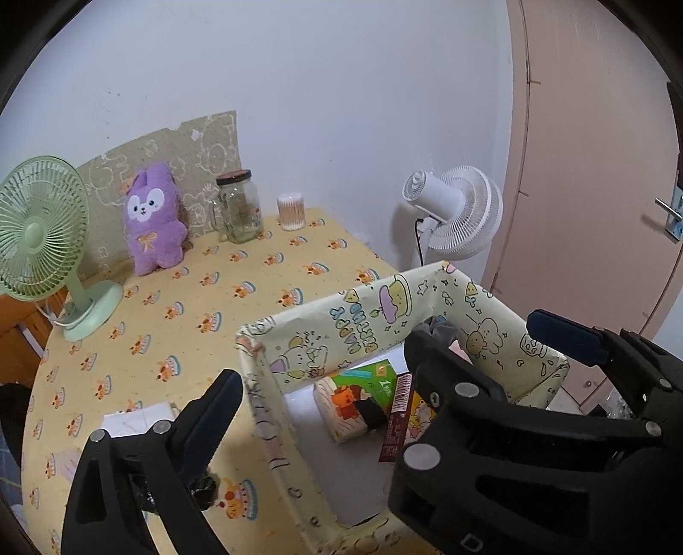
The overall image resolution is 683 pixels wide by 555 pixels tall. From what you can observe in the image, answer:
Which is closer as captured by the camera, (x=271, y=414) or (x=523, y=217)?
(x=271, y=414)

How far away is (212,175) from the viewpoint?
19.32 inches

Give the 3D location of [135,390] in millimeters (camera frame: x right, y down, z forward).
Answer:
(-251, 110, 226)

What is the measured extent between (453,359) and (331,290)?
29.2 cm

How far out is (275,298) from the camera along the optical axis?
0.356m

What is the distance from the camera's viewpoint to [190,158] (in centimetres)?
44.1

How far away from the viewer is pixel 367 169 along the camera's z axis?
0.669m

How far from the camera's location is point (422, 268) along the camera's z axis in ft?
0.742

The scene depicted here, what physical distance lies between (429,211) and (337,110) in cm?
35.6

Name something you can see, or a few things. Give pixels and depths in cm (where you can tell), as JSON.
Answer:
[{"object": "cartoon-print storage box", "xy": [325, 329], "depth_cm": 19.8}, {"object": "purple plush bunny", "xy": [152, 218], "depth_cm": 38.8}, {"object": "green desk fan", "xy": [41, 237]}, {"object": "glass jar", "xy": [239, 207]}, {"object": "white floor fan", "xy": [457, 214], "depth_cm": 63.9}, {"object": "door", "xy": [598, 171]}]

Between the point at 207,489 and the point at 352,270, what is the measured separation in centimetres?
34.5

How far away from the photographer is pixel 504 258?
3.524 ft

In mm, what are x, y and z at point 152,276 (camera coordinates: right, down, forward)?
(-383, -44, 422)

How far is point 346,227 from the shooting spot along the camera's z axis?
2.443 feet

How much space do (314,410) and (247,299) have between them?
20.5 centimetres

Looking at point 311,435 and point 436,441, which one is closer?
point 436,441

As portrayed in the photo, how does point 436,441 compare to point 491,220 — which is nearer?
point 436,441

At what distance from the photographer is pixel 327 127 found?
54.8 centimetres
